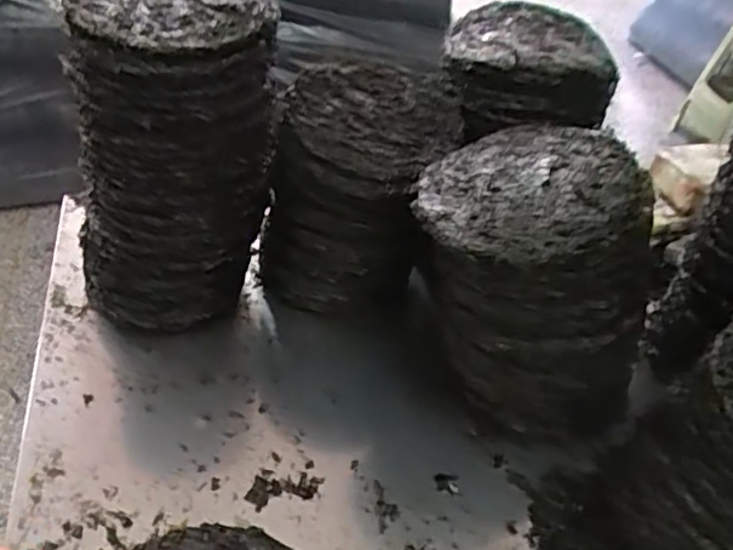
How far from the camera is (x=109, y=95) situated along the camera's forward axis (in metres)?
0.639

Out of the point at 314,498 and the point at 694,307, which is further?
the point at 694,307

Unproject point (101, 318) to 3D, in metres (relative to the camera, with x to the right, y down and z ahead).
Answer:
(-0.333, 0.054, 0.835)

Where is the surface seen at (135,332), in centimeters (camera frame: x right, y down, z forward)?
(-28.7, 7.1, 82.9)

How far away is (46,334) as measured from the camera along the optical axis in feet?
2.672

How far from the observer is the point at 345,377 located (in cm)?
84.4

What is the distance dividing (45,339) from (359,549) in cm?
45.5

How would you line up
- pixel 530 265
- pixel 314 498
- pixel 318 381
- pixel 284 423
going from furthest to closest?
1. pixel 318 381
2. pixel 284 423
3. pixel 314 498
4. pixel 530 265

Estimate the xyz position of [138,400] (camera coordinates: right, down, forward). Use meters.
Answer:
(-0.259, 0.143, 0.760)

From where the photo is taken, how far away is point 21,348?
1811 mm

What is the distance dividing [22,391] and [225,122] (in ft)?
4.306

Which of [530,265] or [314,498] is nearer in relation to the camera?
[530,265]

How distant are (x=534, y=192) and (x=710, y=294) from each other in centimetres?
29.1

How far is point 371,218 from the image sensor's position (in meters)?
0.747

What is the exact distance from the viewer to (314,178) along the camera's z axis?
0.712 meters

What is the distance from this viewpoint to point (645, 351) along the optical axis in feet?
2.931

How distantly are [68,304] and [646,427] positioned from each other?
0.683 meters

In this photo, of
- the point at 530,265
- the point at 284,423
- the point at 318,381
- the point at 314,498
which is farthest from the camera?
the point at 318,381

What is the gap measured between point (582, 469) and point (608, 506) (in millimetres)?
63

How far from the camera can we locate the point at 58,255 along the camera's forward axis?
927 mm

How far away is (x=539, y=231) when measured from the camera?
0.583 meters

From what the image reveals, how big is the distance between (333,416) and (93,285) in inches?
13.19

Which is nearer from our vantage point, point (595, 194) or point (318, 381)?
point (595, 194)
